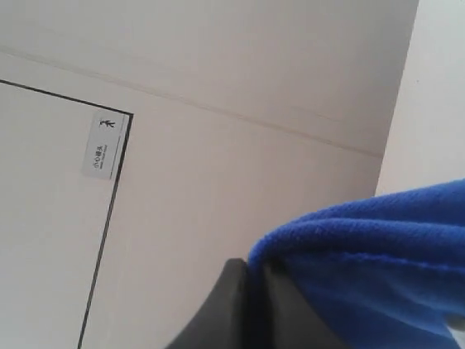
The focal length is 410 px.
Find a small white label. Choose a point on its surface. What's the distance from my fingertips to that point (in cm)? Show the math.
Where the fingertips would meet: at (254, 288), depth ≈ 12.0 cm
Small white label: at (106, 136), depth ≈ 74.7 cm
Ahead = object depth − fingertip depth = 74.7 − 12.0 = 62.7 cm
Right of the fingertips ≈ -26.3 cm
Down from the fingertips ≈ -11.3 cm
Straight-line distance = √(ahead² + right² + down²) = √(62.7² + (-26.3)² + (-11.3)²) = 68.9 cm
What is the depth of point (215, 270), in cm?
84.2
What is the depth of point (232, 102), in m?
0.823
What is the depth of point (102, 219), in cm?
75.9
